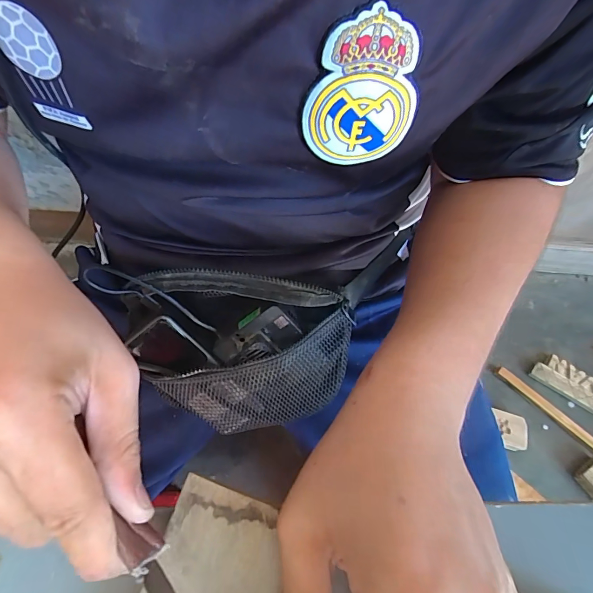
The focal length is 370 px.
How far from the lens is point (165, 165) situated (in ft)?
0.788

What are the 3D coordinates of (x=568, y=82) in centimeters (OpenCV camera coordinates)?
(15.0, -11.8, 20.5)

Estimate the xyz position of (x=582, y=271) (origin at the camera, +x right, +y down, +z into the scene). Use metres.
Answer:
(0.661, -0.059, 0.862)

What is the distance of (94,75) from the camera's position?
187 mm

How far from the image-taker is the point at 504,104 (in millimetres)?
218

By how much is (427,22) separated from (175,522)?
0.251 metres

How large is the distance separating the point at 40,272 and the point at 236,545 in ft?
0.513

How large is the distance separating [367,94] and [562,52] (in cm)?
10.2

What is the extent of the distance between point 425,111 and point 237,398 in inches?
10.20

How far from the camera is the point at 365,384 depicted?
0.182 m

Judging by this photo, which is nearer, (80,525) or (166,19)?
(80,525)

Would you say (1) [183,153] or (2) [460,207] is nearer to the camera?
(1) [183,153]

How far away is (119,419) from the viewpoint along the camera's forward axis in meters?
0.164

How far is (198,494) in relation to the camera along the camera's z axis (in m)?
0.181

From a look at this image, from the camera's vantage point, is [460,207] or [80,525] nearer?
[80,525]

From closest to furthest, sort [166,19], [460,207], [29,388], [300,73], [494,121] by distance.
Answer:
1. [29,388]
2. [166,19]
3. [300,73]
4. [494,121]
5. [460,207]

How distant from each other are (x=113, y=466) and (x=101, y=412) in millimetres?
23

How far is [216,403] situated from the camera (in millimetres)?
330

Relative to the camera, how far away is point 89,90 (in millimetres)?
195

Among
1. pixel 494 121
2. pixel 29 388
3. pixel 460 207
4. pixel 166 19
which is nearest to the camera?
pixel 29 388

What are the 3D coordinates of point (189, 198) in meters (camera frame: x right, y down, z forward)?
(-0.075, -0.069, 0.260)

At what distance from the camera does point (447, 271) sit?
229 millimetres

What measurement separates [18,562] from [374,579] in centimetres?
17.7
